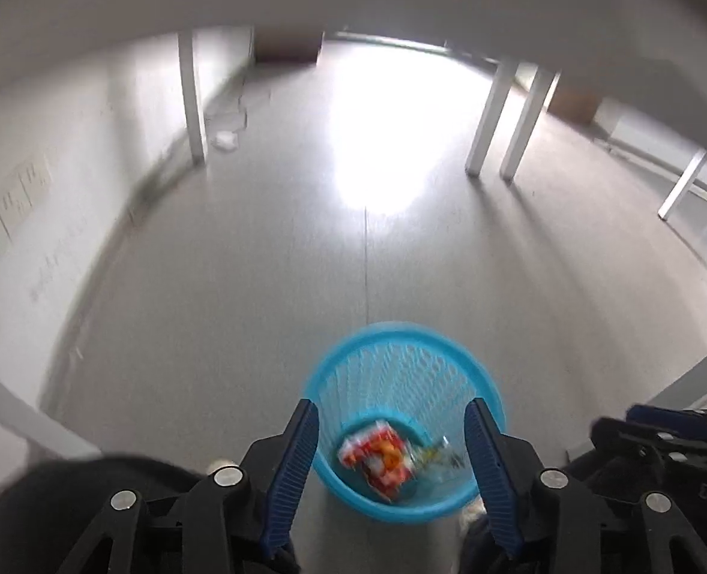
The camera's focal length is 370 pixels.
(1) What distance separates point 93,246 from the camera (mm)?
Solution: About 794 millimeters.
(2) Verify: the blue perforated waste basket located at 385,370 has smaller depth from the camera than point 613,191.
Solution: Yes.
(3) What's the depth of point 658,374 in this frame (mm)?
Solution: About 792 millimeters.
(4) Could you estimate how far point 270,355 is from the camera (mm)?
Solution: About 766 millimeters.
(5) What's the camera depth reading for point 269,382 (mm)?
Solution: About 728 millimeters.
(6) How far away from the viewer does point 245,202 sit (mm)?
Solution: About 1091 millimeters.
(7) I'd like the distance from the camera to point 571,277. (in mm)
Solution: About 1009 millimeters.
